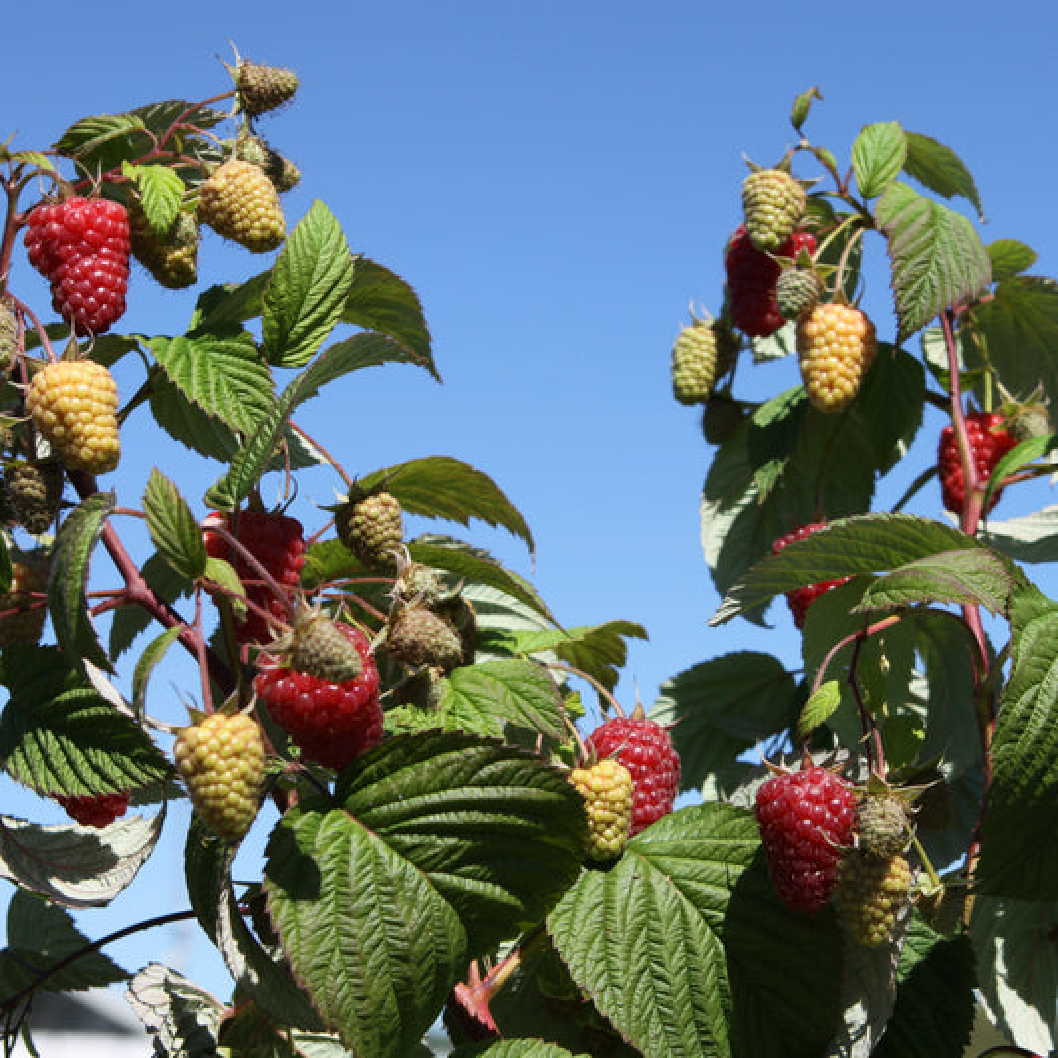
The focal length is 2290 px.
Q: What distance separates the unripe yellow raspberry seen at (x=76, y=413) from the camera? Report lengths in inches.
A: It's 15.6 inches away.
Q: What distance separates the serrated green leaf seen at (x=473, y=824) from the camera? Report lengths in inches.
A: It's 15.9 inches away.
Q: What distance separates the unripe green raspberry seen at (x=223, y=771) from the camera? Report lengths in inches.
A: It's 14.3 inches away.
Q: What distance separates the surface at (x=665, y=868) from the camera? Report lengths in inches.
A: It's 16.9 inches away.
Q: What distance separates the green leaf seen at (x=842, y=556) from the camera? Report lengths in inches.
A: It's 18.2 inches away.
Q: What distance separates the single raspberry seen at (x=804, y=832) from the camera? Report lengths in inches.
A: It's 16.0 inches away.
Q: Distance of the surface at (x=62, y=685) from the lens? Report lengths in inches.
A: Roughly 16.6 inches.
Q: depth check: the surface at (x=487, y=900) vs the surface at (x=904, y=263), which is farther
A: It would be the surface at (x=904, y=263).
